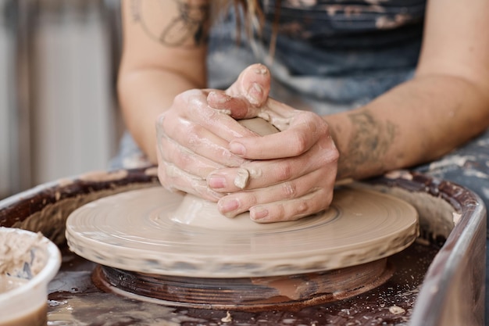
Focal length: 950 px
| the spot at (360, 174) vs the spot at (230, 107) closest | The spot at (230, 107) |
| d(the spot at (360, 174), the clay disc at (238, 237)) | 23.4 cm |
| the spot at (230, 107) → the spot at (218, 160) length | 4.6 cm |
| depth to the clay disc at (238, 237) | 75.6 cm |
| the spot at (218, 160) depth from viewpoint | 77.0 cm |
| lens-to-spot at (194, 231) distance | 77.5 cm |
